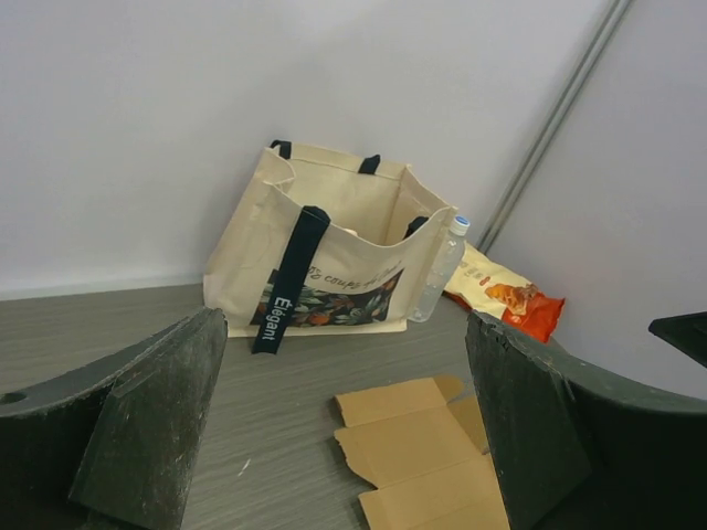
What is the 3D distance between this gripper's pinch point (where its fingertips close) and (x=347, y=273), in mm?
397

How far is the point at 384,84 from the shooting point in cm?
69.9

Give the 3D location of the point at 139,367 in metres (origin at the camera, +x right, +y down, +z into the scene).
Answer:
(-0.047, 0.022, 0.093)

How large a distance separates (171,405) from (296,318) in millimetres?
524

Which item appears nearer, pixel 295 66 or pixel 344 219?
pixel 295 66

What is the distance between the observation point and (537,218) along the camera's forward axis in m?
0.970

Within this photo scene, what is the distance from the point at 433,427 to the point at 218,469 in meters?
0.299

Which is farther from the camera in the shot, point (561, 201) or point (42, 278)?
point (561, 201)

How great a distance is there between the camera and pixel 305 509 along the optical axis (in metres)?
0.482

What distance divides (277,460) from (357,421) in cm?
12.4

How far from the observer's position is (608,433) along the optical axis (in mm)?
69

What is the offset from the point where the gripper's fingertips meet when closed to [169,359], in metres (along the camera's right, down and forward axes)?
(-0.042, 0.004, -0.044)

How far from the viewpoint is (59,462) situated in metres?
0.066

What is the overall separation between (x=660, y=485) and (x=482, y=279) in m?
0.895

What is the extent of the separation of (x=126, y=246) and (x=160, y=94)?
235 millimetres

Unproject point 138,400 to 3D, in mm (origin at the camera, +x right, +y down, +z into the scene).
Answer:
(-45, 28, 90)

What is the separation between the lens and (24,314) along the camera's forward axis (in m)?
0.569

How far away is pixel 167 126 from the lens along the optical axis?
57.7 cm

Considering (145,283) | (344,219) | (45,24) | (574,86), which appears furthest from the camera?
(574,86)

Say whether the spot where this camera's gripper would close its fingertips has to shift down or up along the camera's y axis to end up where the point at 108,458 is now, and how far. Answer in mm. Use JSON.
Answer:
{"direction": "down", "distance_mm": 17}

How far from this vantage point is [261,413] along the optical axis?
0.558m

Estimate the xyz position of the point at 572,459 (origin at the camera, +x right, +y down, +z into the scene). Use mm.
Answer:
(41, 36, 80)

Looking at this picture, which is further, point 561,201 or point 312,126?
point 561,201

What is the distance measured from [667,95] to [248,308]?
2.579 ft

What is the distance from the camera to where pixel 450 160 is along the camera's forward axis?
87.5cm

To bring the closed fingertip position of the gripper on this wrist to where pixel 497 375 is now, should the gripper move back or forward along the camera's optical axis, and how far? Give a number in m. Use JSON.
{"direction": "back", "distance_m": 0.030}

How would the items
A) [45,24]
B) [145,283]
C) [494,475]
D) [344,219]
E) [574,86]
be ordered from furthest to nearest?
[574,86] → [344,219] → [145,283] → [494,475] → [45,24]
